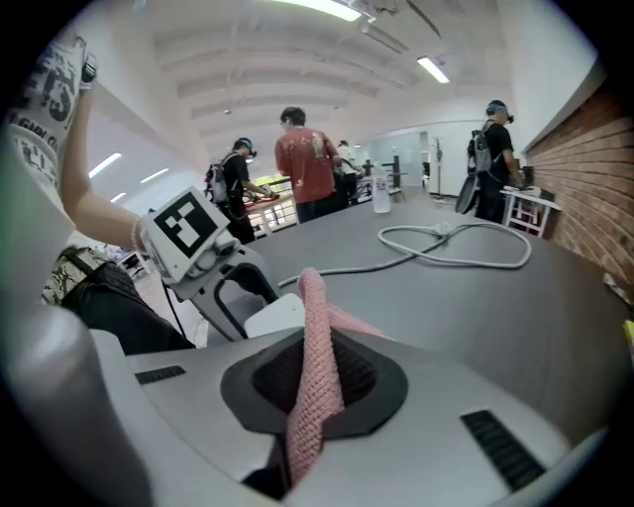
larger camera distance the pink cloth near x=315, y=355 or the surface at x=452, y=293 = surface at x=452, y=293
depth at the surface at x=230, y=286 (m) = 0.3
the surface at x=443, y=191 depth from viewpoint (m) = 3.6
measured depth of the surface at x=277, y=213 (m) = 3.6
